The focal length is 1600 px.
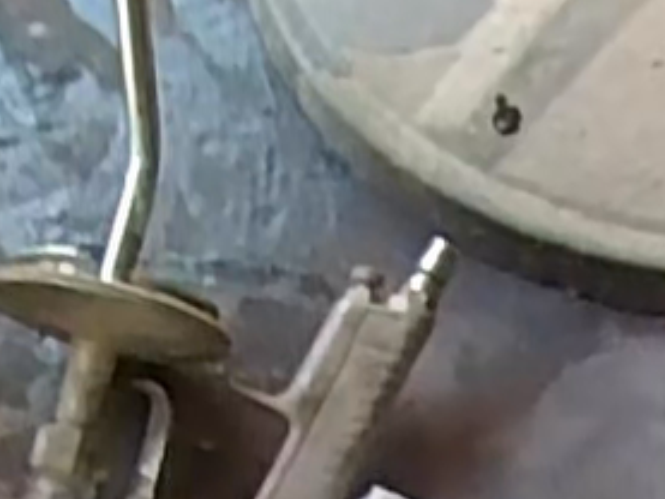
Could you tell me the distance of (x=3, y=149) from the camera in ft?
2.21

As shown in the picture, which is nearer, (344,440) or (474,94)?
(344,440)

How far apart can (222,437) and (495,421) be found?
0.325 ft

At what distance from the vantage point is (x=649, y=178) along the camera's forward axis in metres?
0.59

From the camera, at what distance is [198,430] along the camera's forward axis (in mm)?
576

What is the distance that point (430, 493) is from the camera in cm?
56.4

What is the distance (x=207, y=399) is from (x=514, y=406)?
0.11 metres

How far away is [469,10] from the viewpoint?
63.8 cm

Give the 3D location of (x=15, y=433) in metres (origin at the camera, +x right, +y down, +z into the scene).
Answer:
(-0.116, 0.068, 0.596)

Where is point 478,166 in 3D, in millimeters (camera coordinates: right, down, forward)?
(56, -31, 606)

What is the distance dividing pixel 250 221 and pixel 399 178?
0.207 ft

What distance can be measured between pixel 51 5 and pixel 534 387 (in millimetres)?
288

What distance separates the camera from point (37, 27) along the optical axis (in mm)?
716

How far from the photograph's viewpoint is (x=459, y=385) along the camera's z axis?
0.59 m

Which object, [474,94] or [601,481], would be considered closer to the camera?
[601,481]

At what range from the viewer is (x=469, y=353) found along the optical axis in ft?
1.94

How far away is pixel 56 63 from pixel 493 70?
199 mm

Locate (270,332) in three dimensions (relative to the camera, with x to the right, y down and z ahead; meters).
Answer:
(-0.023, 0.031, 0.608)

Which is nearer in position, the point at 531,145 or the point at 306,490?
the point at 306,490

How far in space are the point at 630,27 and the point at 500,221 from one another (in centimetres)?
9.4

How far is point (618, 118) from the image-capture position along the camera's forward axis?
60.1cm
